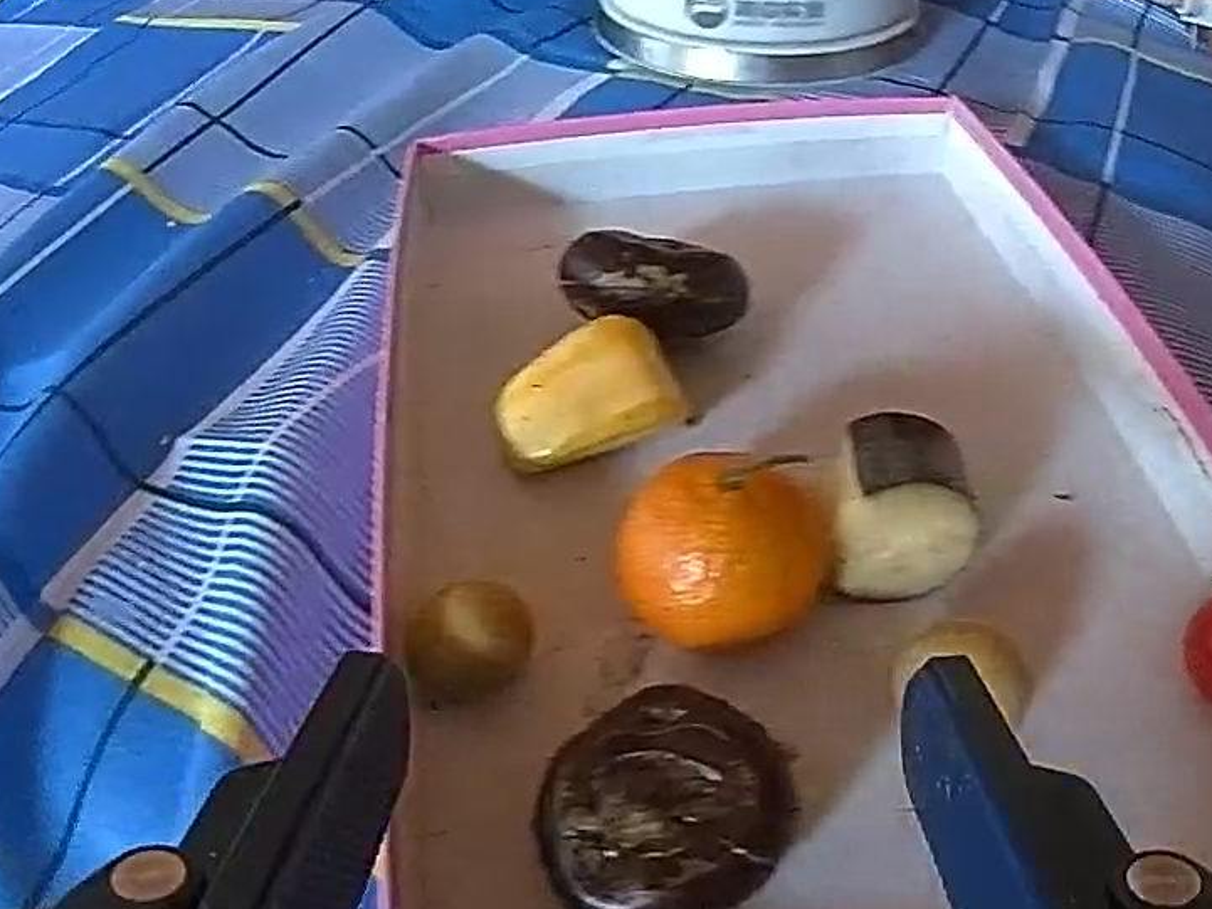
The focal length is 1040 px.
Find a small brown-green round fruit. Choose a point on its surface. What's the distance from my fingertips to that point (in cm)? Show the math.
Where the fingertips would meet: at (651, 670), depth ≈ 13.1 cm
Small brown-green round fruit: at (471, 642), depth ≈ 18.9 cm
Ahead = object depth - fingertip depth = 18.9 - 13.1 = 5.8 cm
Right of the fingertips ≈ -3.4 cm
Down from the fingertips ≈ 1.1 cm
Total distance = √(ahead² + right² + down²) = √(5.8² + (-3.4)² + 1.1²) = 6.8 cm
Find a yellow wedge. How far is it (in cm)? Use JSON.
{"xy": [589, 394], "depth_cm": 23.4}
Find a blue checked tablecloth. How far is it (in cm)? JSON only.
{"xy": [22, 273], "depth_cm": 31.1}
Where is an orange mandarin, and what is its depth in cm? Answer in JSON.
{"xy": [720, 550], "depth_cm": 19.3}
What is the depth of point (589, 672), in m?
0.21
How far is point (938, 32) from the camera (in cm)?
46.4
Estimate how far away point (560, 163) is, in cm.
33.5
